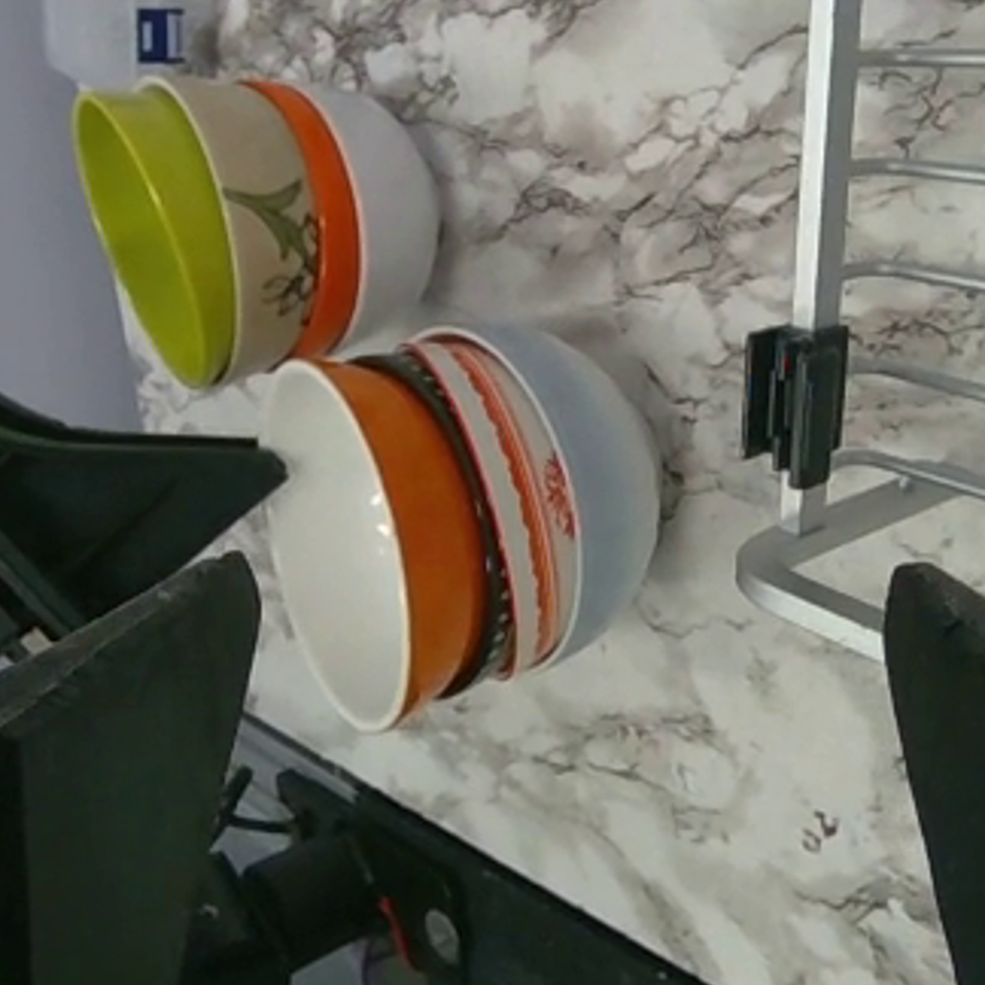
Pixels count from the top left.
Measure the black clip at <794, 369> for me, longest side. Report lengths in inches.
1.3 inches.

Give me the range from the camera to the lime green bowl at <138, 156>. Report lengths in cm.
39.6 centimeters.

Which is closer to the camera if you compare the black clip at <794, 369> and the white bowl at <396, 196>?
The black clip.

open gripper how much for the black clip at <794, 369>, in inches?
0.9 inches.

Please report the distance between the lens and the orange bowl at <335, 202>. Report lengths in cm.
43.1 centimeters.

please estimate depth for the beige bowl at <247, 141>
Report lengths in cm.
41.4 centimeters.

